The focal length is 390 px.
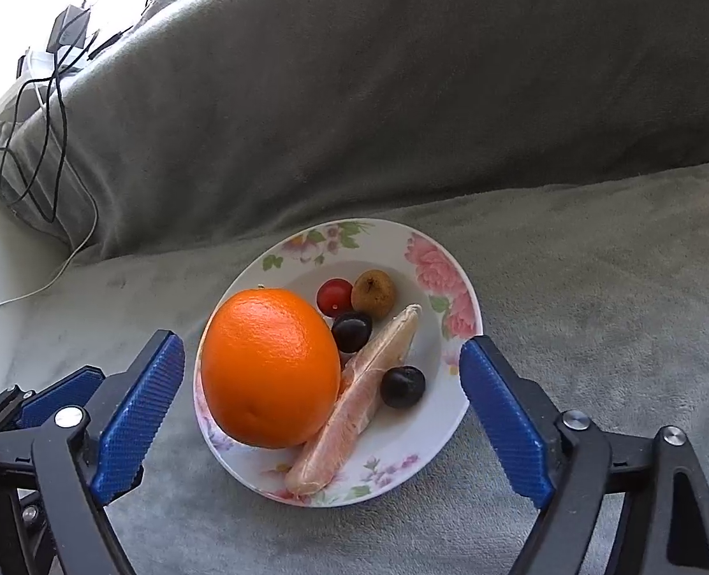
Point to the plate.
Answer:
[457, 404]

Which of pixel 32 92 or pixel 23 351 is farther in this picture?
pixel 23 351

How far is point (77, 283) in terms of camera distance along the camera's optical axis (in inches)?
16.38

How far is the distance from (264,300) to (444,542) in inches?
5.90

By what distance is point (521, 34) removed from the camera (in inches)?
6.97

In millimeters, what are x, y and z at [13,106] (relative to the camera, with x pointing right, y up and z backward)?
(-411, 203, -300)

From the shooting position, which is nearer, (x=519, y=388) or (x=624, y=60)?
(x=519, y=388)

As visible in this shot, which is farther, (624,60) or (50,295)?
(50,295)

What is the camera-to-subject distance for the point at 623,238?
0.205 metres

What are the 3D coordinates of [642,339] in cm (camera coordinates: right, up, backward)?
(16.0, -3.5, -17.4)

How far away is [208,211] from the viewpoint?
0.356m

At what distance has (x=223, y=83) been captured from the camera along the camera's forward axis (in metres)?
0.234

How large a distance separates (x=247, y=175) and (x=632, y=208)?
299 mm

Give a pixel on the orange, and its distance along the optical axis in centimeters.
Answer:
(271,369), 15.3 centimeters

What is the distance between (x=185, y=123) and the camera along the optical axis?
0.875ft

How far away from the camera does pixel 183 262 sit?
0.353 m

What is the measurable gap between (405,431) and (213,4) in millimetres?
270

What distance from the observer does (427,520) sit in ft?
0.568

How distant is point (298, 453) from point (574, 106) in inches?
10.69
